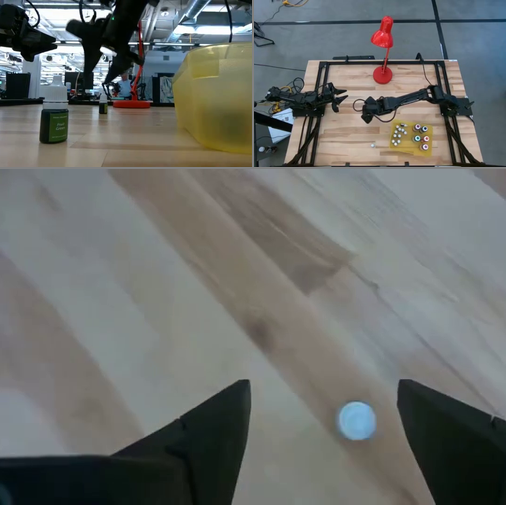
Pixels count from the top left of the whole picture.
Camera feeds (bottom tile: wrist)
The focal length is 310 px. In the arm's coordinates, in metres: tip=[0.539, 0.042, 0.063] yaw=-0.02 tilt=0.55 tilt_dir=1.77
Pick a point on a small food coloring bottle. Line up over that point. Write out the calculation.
Small food coloring bottle: pixel (356, 420)
Spot straight below the gripper: (329, 391)
Offset right in the image ≈ 0.013 m
Offset up in the image ≈ -0.013 m
Image right, in the arm's axes = (cos(yaw), sin(yaw)) = (cos(-0.02), sin(-0.02)) = (1.000, -0.020)
Image up, in the arm's axes = (-sin(yaw), cos(yaw)) = (0.020, 1.000)
Move = offset right × image right + offset up × image up = 0.013 × (1.000, -0.020) + (-0.013) × (0.020, 1.000) = (0.013, -0.013) m
New position = tip + move = (0.539, 0.042) + (0.013, -0.013) = (0.552, 0.029) m
Distance to move = √(0.013² + (-0.013)²) = 0.018 m
Lined up before the move (within 0.02 m)? 0.018 < 0.02, so yes
